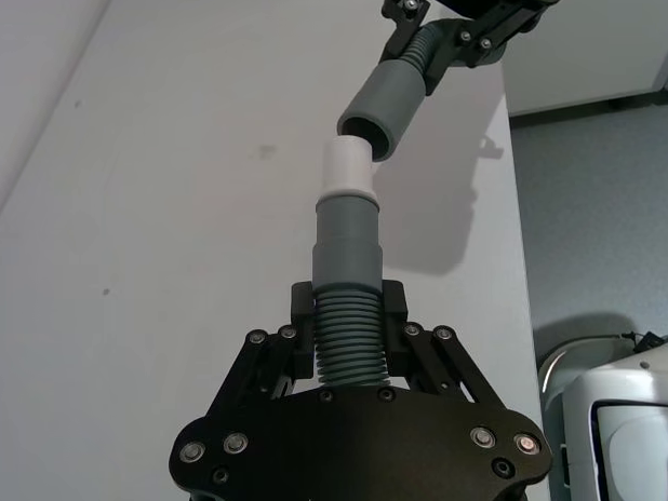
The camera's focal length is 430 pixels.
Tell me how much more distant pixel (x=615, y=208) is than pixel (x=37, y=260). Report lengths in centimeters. 72.5 cm
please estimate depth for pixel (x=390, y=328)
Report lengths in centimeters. 14.6 cm
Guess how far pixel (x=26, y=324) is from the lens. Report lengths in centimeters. 32.1 cm
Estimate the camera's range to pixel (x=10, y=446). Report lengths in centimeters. 26.9 cm
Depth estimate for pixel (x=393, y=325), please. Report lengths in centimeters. 14.7 cm
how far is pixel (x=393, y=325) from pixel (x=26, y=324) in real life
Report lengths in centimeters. 31.1 cm
